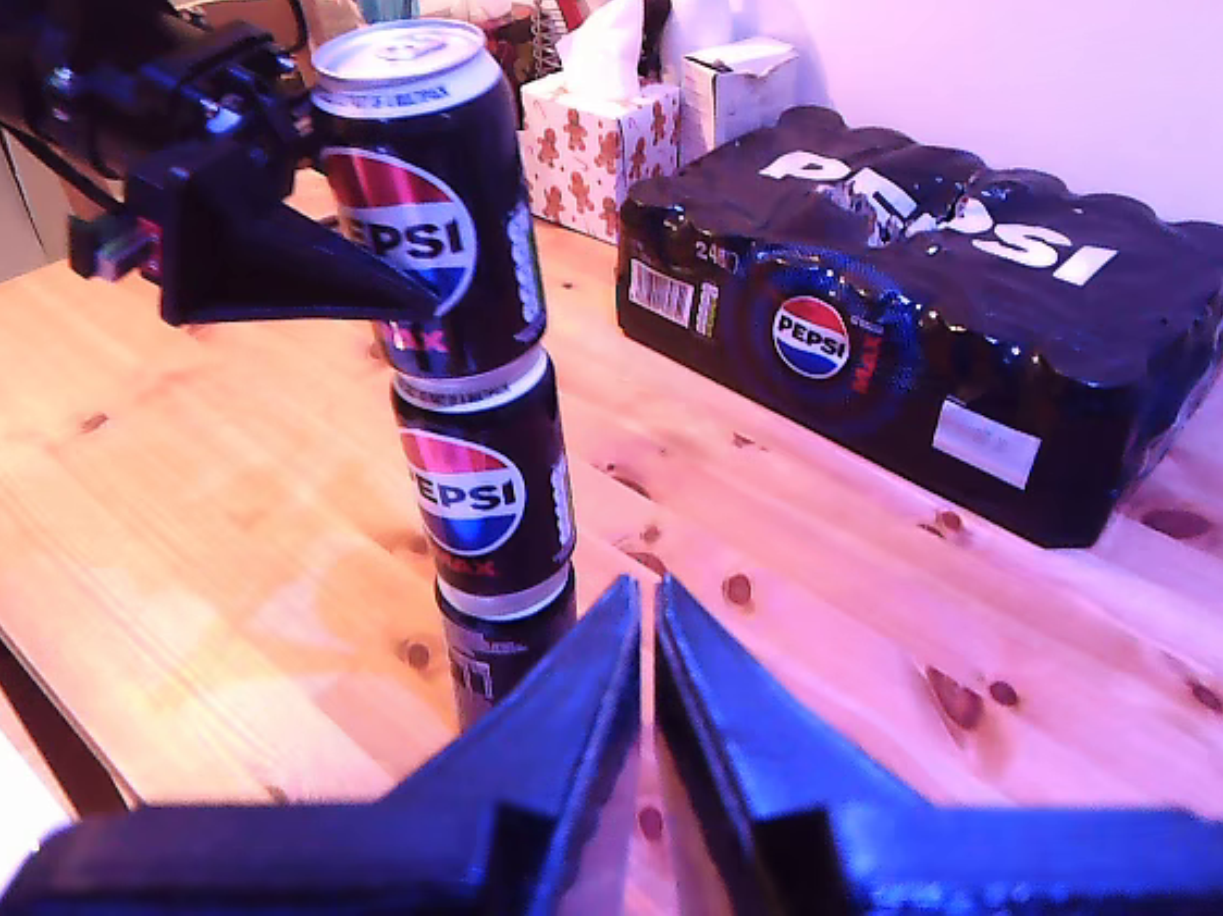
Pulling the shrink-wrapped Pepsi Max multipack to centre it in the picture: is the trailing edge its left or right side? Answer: right
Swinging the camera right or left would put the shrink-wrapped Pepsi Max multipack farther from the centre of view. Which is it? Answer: left
